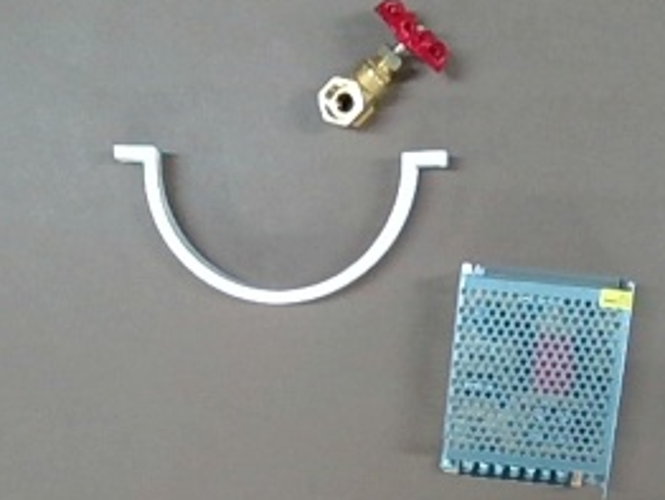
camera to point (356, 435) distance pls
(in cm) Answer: 61
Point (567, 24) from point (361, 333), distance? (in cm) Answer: 22
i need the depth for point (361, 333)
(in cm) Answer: 61
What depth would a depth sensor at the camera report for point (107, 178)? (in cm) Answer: 63
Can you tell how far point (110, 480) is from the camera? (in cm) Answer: 63
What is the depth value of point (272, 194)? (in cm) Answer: 62
